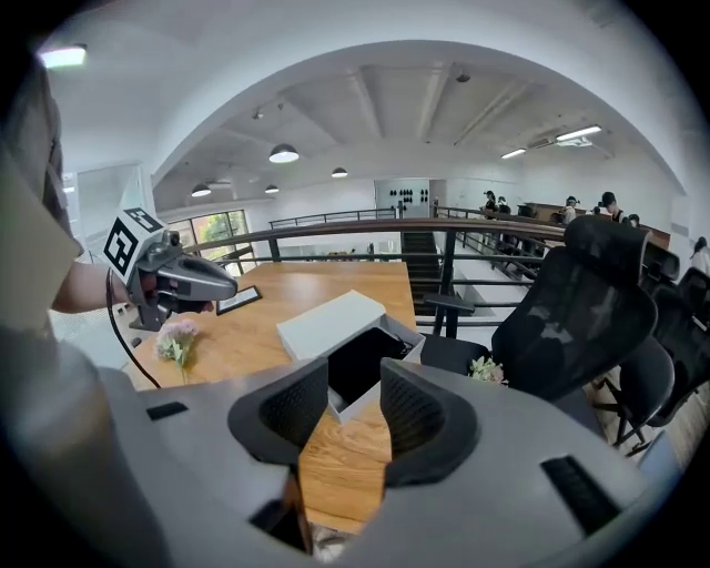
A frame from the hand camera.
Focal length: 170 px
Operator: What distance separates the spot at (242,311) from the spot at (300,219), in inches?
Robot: 271.4 inches
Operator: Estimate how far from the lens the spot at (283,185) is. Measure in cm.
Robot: 600.7 centimeters
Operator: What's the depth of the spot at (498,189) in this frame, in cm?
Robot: 416.1 centimeters
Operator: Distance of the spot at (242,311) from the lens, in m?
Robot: 0.593 meters
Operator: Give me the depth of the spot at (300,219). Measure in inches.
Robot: 261.6 inches
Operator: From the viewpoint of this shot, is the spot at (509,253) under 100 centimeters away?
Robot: Nope
